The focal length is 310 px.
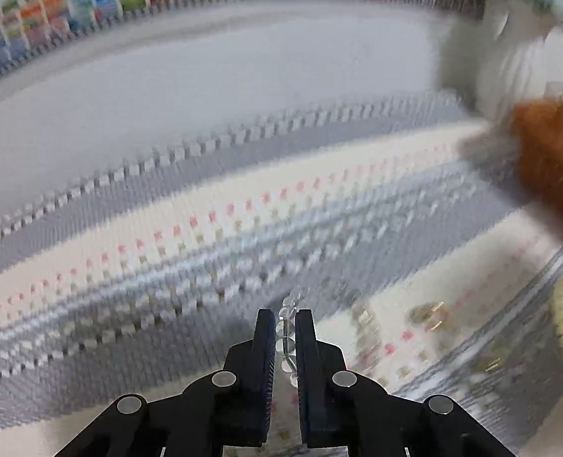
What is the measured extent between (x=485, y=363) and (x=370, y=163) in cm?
16.9

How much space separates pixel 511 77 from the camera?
24.4 centimetres

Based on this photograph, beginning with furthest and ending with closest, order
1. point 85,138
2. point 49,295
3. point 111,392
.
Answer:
point 85,138 > point 49,295 > point 111,392

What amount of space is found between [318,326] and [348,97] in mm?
243

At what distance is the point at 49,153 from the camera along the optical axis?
7.86 inches

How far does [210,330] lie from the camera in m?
0.150

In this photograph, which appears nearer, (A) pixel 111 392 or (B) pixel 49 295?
(A) pixel 111 392

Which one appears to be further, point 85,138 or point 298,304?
point 85,138

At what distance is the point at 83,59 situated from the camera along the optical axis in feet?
0.559

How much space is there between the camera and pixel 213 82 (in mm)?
233

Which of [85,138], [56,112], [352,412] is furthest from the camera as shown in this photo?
[85,138]

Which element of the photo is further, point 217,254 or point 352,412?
point 217,254

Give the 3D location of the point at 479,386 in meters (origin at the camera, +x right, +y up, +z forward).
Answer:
(0.101, -0.080, 0.118)

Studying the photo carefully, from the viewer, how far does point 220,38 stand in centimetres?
21.0

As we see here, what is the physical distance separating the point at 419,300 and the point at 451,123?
238 millimetres

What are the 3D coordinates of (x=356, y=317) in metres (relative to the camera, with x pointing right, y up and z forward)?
(0.039, -0.046, 0.151)

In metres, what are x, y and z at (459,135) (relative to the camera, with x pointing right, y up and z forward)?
(0.188, 0.100, 0.279)

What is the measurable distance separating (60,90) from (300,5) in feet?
0.678

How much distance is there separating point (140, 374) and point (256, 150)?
0.180 metres

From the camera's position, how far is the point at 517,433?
96 millimetres

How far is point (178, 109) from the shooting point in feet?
0.772

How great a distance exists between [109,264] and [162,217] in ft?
0.156

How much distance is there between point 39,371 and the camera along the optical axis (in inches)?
4.92
